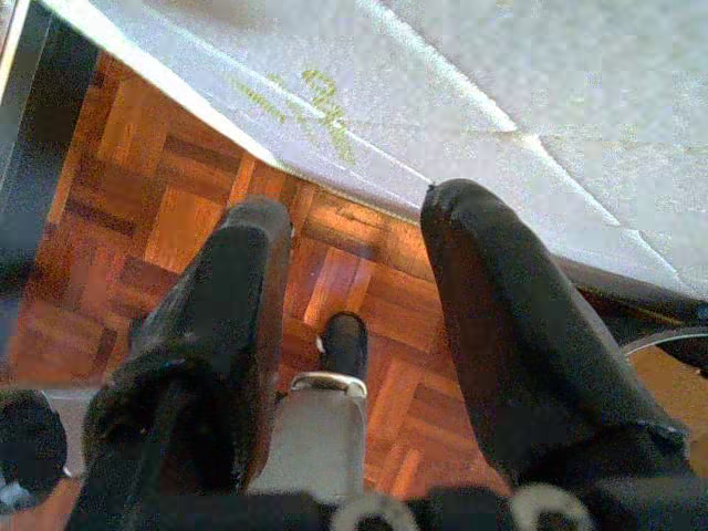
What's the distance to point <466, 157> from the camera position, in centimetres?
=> About 19.8 centimetres.
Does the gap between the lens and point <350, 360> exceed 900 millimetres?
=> no
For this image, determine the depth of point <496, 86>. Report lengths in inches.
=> 4.6 inches or so.
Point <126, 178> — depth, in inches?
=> Close to 28.5 inches.
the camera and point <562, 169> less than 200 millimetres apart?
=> yes
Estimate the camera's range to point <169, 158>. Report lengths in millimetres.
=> I'd say 716 millimetres.
